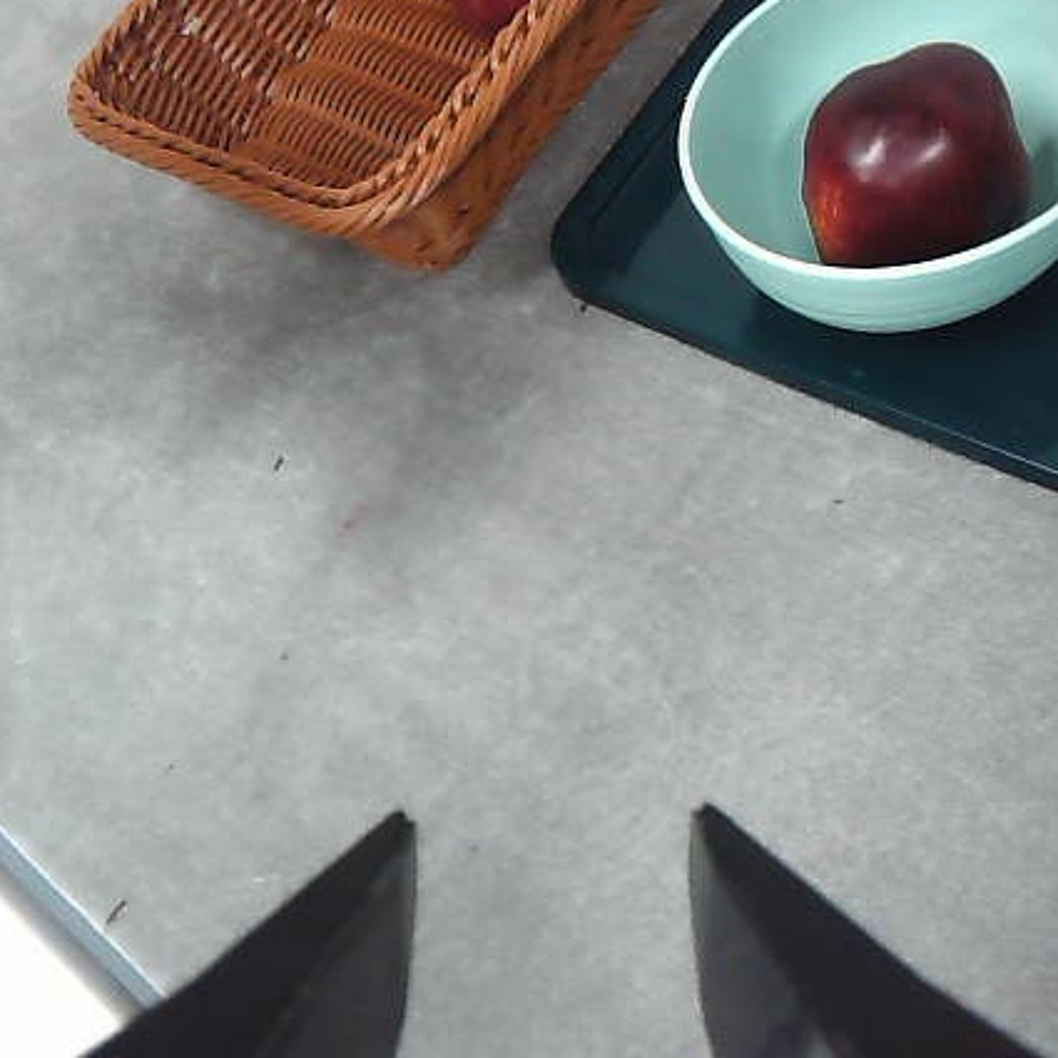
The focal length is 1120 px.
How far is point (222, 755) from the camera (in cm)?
35.5
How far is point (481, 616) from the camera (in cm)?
34.5
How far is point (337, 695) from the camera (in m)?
0.350
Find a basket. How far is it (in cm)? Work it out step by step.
Location: (342, 108)
Endpoints: (75, 125), (553, 125)
Span in pixels = 553 − 75 = 478 px
Actual span ≈ 18.4 cm
Distance from the camera = focal length × actual span / span in pixels = 1120 × 18.4 / 478 = 43.1 cm
